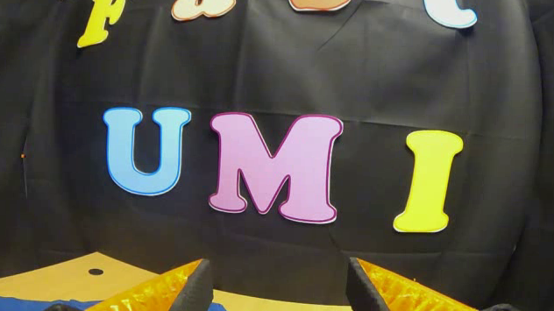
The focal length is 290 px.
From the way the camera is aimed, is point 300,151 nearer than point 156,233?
Yes

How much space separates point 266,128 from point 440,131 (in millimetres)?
442

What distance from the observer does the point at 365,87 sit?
0.64 meters

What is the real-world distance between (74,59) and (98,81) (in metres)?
0.20

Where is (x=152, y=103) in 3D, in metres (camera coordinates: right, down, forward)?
(-0.376, -0.174, 0.766)

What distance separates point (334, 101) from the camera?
0.66m

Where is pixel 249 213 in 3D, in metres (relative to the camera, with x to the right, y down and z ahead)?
(-0.073, 0.176, 0.727)

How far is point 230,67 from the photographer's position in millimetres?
715

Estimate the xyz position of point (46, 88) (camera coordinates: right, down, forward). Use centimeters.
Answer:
(-83.5, -26.2, 72.0)

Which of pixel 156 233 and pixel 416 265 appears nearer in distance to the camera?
pixel 416 265

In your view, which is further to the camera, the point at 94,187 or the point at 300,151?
the point at 94,187

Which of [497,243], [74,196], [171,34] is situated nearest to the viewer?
[497,243]

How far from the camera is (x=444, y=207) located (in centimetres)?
61.3

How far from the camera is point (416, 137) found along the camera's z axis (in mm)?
620

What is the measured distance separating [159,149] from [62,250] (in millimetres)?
630

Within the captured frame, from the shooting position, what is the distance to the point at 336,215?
0.68m

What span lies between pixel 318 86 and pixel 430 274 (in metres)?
0.67

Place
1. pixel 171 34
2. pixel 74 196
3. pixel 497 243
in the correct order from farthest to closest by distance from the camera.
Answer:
1. pixel 74 196
2. pixel 171 34
3. pixel 497 243

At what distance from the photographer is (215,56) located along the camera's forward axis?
0.72 m

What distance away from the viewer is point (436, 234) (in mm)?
623

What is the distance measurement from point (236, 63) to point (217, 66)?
55mm

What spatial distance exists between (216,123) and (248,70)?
0.602 ft

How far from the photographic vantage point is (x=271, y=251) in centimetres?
72.2
